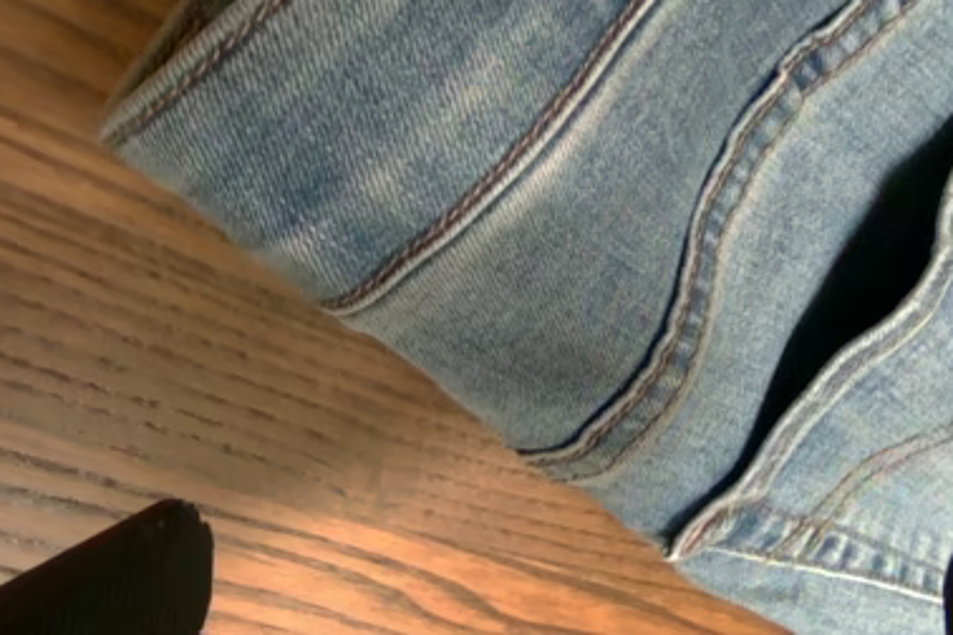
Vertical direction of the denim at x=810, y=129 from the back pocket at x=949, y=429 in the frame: up
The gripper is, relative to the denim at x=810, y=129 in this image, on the left.
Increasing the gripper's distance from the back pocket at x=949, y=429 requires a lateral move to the left.
